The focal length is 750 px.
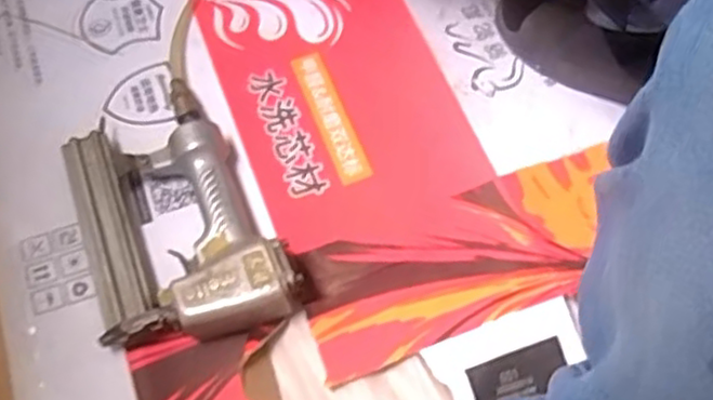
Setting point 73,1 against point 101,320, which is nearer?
point 101,320

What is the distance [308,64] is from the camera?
0.797m

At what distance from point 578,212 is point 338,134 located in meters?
0.247

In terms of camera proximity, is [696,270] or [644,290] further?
[644,290]

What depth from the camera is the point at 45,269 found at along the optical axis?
2.270 feet

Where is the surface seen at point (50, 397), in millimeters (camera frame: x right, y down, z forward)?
(-255, 164, 628)

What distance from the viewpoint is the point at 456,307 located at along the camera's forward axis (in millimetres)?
664

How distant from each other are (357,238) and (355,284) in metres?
0.047

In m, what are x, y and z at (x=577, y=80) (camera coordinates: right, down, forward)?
(0.229, -0.124, 0.774)

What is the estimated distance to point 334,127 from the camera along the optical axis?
0.764 m

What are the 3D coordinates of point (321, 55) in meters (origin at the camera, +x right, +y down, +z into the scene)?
(-0.037, -0.156, 0.806)

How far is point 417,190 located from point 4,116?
1.398ft

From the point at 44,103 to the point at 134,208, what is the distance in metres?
0.168

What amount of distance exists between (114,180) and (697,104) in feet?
1.986

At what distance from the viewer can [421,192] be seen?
0.722 metres

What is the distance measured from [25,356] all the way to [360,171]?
34.3 cm

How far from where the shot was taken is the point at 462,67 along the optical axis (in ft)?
2.579

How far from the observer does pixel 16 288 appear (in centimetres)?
68.2

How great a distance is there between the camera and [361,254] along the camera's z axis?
699 millimetres

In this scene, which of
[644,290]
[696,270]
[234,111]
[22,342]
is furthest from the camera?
[234,111]

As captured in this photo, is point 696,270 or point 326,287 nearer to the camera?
point 696,270

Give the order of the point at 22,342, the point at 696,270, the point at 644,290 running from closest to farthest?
the point at 696,270 → the point at 644,290 → the point at 22,342

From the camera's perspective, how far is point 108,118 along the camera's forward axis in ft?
2.490
